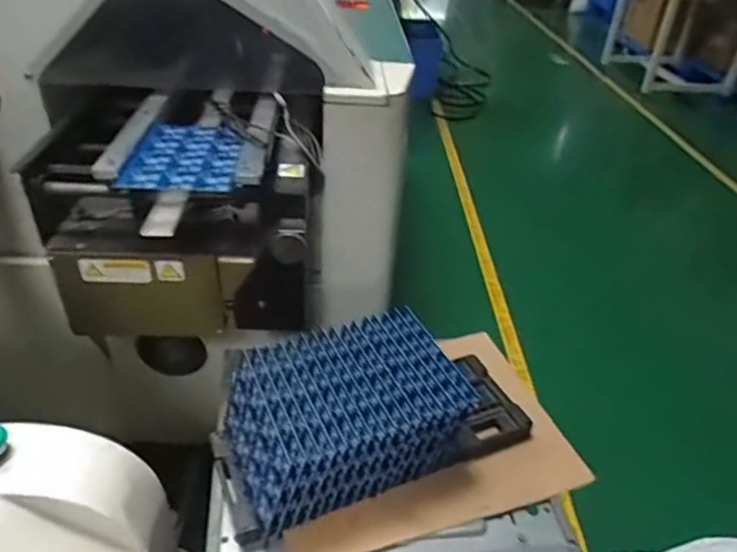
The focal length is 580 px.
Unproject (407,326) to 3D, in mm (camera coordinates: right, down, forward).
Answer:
(55, 72, 824)

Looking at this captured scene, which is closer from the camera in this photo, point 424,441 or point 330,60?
point 424,441

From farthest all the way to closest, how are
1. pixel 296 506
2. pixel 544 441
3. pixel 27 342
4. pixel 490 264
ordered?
pixel 490 264 → pixel 27 342 → pixel 544 441 → pixel 296 506

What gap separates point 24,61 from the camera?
0.872m

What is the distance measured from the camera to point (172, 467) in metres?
1.291

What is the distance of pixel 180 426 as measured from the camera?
126.9 centimetres

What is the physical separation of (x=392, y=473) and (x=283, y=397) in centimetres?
16.8

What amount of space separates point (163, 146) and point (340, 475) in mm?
482

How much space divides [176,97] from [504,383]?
0.675 metres

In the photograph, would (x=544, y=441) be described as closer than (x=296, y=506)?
No

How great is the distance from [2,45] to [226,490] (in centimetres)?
72.7

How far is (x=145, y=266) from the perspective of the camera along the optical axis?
2.806 ft

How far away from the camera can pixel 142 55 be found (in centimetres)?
123.2

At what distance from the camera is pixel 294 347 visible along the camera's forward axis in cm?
77.3

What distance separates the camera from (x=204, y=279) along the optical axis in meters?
0.901

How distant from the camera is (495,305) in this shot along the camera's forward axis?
206.3cm

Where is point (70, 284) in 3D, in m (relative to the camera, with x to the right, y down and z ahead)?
(-0.447, 0.012, 0.864)

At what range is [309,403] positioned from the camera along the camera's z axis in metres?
0.700

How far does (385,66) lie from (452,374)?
57.4 centimetres

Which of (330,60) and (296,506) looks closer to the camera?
(296,506)

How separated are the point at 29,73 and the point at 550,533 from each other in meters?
0.997

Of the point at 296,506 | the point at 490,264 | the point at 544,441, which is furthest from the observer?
the point at 490,264

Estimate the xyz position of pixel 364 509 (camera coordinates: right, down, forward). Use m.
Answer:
(-0.005, 0.314, 0.781)
